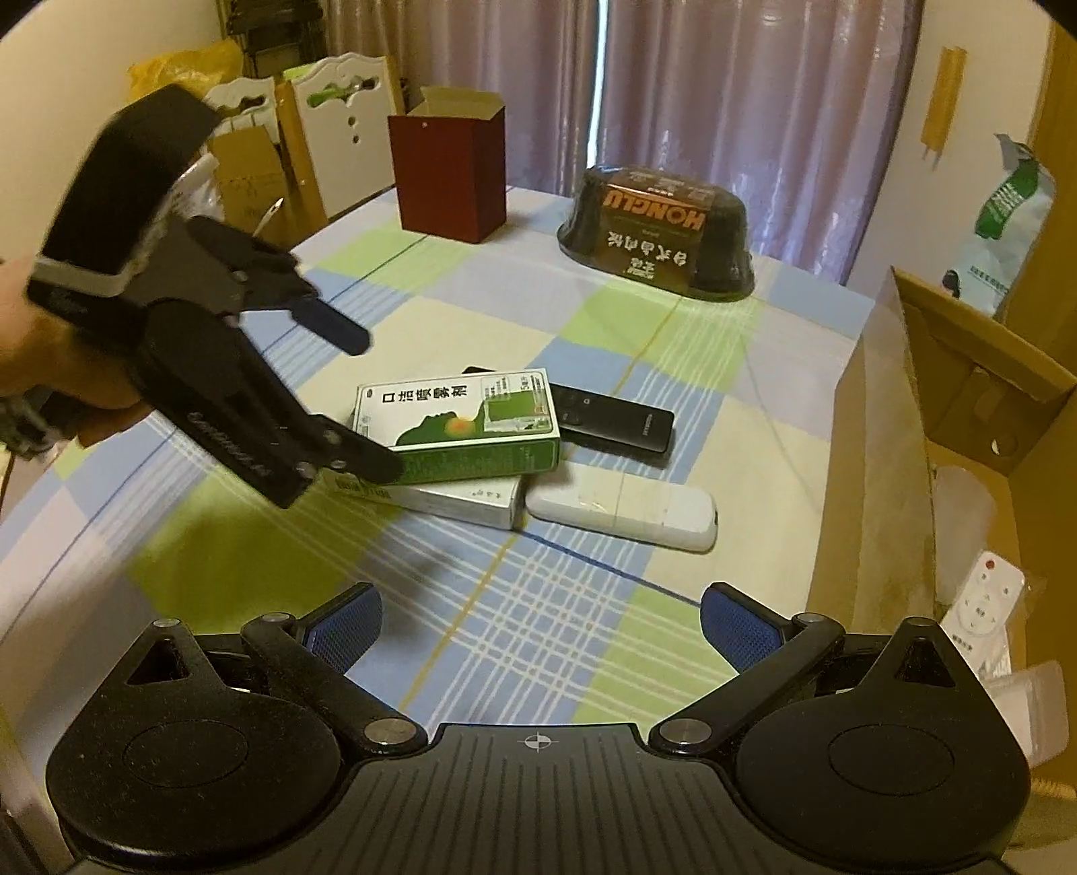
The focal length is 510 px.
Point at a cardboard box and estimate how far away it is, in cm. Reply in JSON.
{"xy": [450, 141], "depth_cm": 41.3}
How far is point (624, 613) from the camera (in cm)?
25.7
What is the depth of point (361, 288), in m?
0.450
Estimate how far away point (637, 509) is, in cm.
28.3
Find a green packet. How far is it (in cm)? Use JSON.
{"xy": [465, 427], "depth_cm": 26.7}
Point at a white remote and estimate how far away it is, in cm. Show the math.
Pixel: (596, 499)
Opposite edges: (530, 485), (716, 524)
Apparent size = √((716 − 530)² + (524 − 485)²) = 190 px
Physical size ≈ 11.1 cm
Depth = focal length × physical size ÷ apparent size = 510 × 11.1 ÷ 190 = 29.8 cm
